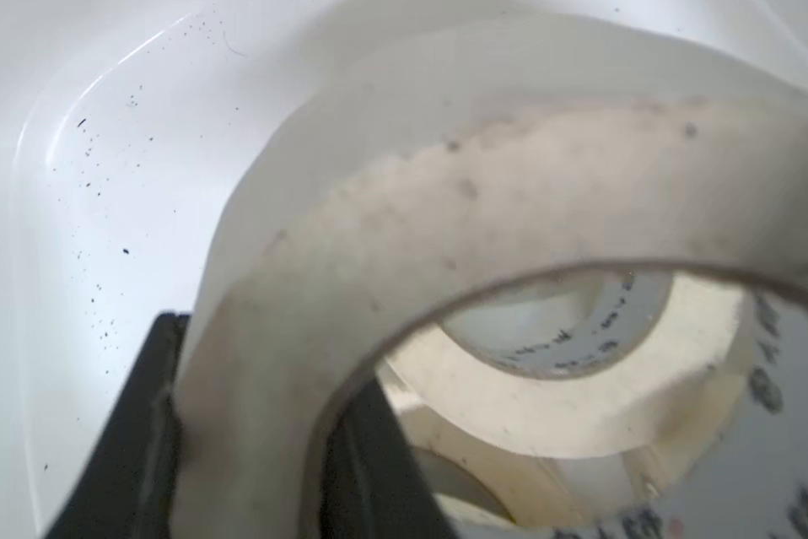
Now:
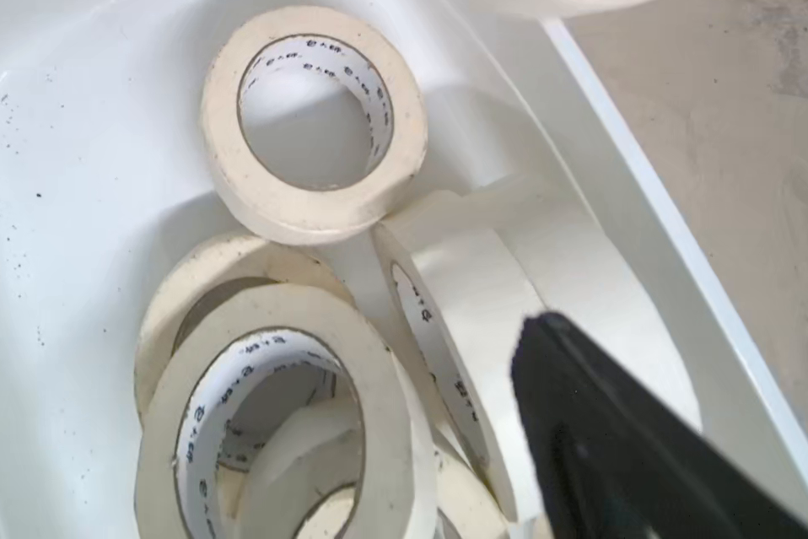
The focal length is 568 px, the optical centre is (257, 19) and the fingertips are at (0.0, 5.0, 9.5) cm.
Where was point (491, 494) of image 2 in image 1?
out of view
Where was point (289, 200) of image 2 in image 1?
[481, 390]
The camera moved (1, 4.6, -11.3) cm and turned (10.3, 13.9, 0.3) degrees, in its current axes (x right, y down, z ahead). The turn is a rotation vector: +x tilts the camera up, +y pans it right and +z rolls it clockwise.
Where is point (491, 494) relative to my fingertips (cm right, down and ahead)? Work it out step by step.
Same point in image 1: out of view, so can't triangulate
Depth by eye: about 22.9 cm
Right of the camera: about 9.5 cm
Down from the camera: about 18.0 cm
From the fingertips = (right, down, depth) - fingertips = (9.5, 18.0, 22.9) - (0.0, 5.0, 9.5) = (9.5, 13.0, 13.4) cm
Between the fingers? no
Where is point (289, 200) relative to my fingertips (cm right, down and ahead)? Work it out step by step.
Same point in image 1: (481, 390)
Lens distortion: small
With the camera's turn undone = (481, 390) rotated by (-10.3, -13.9, -0.3) degrees = (355, 522)
Parallax in y = 522 - 200 = 322 px
Pixels from centre = 522 - 19 = 503 px
Depth = (focal length * move down - pixels from centre * move ahead) / parallax = (568 * 4.6 - 503 * (-11.3)) / 322 = (2612.8 - (-5683.9)) / 322 = 8296.7 / 322 = 25.8 cm
Right of the camera: about 1.5 cm
Down from the camera: about 7.7 cm
From the fingertips = (right, down, depth) - fingertips = (1.5, 7.7, 25.8) - (0.0, 5.0, 9.5) = (1.5, 2.7, 16.3) cm
Between the fingers? no
